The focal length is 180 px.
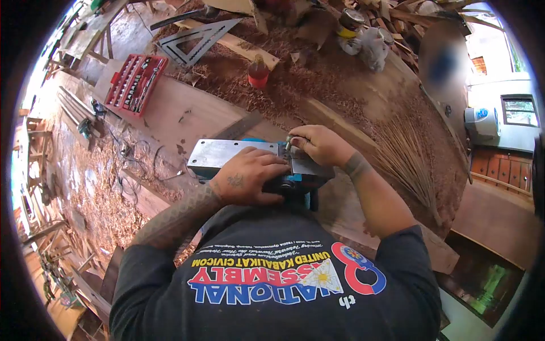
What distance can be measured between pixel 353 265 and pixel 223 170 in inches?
11.28

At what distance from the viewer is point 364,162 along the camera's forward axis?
35.9 centimetres

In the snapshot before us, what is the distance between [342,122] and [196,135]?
554 mm

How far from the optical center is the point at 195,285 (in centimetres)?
16.4

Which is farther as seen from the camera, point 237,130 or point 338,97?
point 338,97

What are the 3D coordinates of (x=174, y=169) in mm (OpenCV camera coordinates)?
(-935, -51, 1353)

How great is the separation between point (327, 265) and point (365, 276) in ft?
0.19

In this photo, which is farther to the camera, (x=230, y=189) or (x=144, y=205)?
(x=144, y=205)

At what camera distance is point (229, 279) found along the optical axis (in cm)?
18.1

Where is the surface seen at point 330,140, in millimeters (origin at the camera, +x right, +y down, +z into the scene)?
(108, -75, 359)

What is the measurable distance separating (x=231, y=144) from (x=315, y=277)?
362 mm

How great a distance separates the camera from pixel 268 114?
61.5 centimetres

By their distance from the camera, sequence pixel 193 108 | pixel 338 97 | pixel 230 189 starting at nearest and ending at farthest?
pixel 230 189 → pixel 193 108 → pixel 338 97

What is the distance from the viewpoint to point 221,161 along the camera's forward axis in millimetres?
393

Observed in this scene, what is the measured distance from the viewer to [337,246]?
255 mm

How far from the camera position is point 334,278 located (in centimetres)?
18.8

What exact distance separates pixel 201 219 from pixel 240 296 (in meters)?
0.21

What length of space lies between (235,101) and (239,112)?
0.371ft

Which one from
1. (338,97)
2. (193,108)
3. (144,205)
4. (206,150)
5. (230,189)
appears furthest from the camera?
(144,205)

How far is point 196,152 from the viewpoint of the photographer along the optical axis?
1.316 ft

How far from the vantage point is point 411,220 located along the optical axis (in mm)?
299

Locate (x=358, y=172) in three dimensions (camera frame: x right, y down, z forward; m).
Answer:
(0.173, -0.006, 0.359)

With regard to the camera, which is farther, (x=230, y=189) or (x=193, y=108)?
(x=193, y=108)
